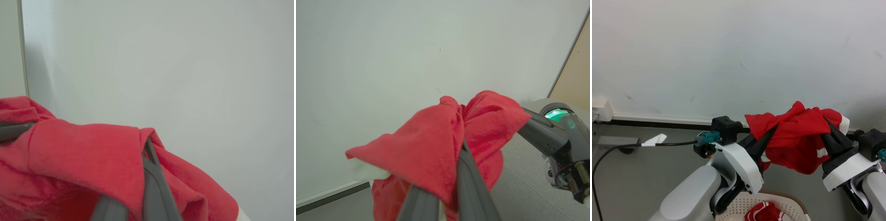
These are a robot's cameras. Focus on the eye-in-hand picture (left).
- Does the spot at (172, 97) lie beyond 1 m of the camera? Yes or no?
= No.
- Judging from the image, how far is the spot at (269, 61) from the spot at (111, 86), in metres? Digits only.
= 0.500
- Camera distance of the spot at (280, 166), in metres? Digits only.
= 0.413
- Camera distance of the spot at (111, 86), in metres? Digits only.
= 0.671
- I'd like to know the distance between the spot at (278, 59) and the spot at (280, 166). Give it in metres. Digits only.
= 0.252
